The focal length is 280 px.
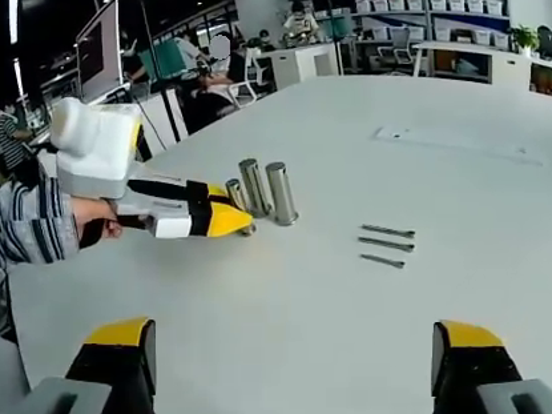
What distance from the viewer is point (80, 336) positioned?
20.5 centimetres

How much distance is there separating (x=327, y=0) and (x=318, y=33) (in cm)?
92.4

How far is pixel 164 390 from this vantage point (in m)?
0.159

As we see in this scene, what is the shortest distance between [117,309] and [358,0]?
19.147 feet

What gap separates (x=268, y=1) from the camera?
191.77 inches

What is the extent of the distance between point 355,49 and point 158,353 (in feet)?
18.113

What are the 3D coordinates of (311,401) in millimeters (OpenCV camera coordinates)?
(21, 119, 142)

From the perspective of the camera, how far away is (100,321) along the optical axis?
0.719ft

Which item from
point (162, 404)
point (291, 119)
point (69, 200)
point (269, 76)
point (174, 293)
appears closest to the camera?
point (162, 404)

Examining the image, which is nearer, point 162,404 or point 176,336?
point 162,404

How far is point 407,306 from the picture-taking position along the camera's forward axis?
0.183m

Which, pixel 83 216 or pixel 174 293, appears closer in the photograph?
pixel 83 216

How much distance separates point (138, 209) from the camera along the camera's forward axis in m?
0.204

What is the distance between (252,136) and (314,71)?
10.875 feet

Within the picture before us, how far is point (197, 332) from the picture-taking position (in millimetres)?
201

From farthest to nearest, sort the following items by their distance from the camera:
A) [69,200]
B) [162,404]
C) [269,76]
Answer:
[269,76] > [69,200] > [162,404]

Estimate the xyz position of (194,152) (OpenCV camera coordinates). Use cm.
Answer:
(-16.4, -11.0, 54.6)

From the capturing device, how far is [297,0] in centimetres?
448.6

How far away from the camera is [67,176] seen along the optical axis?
169 mm

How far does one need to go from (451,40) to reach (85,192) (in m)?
5.203

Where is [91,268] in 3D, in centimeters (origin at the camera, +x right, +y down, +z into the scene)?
(-23.1, 7.8, 29.3)

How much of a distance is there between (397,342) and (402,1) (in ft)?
17.658

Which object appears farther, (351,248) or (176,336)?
(351,248)
